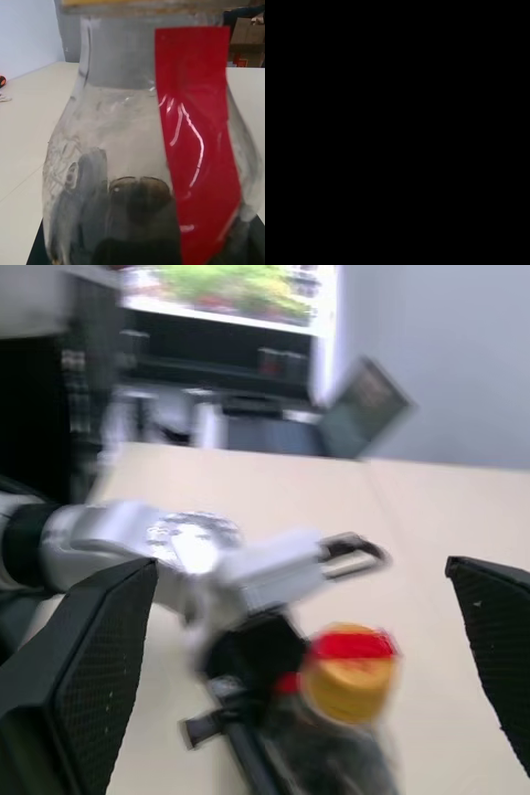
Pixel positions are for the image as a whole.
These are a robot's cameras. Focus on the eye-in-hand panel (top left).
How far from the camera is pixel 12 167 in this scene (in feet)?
0.977

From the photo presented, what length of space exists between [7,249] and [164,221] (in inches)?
7.31

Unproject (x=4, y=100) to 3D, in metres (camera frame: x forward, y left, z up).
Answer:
(0.506, 0.295, 0.075)

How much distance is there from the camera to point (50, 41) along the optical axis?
0.781m

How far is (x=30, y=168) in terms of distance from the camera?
11.60 inches

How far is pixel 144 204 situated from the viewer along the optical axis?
80 mm

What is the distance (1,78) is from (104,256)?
0.667 metres

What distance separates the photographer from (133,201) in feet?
0.262

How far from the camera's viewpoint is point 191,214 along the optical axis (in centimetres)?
8.2

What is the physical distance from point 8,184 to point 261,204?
0.279 meters

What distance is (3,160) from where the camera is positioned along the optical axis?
31.2 cm

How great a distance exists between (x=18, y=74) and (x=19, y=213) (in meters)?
0.571

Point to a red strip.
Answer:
(197, 157)

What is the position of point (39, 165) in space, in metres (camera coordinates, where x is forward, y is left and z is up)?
(0.299, 0.126, -0.045)

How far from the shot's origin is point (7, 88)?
1.949 feet

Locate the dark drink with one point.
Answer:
[131, 225]

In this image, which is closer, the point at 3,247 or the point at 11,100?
the point at 3,247

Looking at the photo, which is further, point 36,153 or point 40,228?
point 36,153
